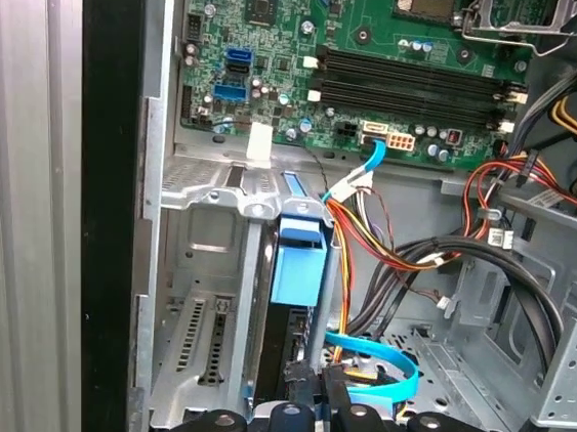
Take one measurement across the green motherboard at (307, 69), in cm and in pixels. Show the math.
Real size ≈ 24.5 cm
Edge pixels: (184, 66), (524, 75)
Size in pixels = √((524 - 184)² + (75 - 66)²) = 340 px
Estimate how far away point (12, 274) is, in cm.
33.1
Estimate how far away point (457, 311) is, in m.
0.306
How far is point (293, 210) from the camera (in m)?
0.168
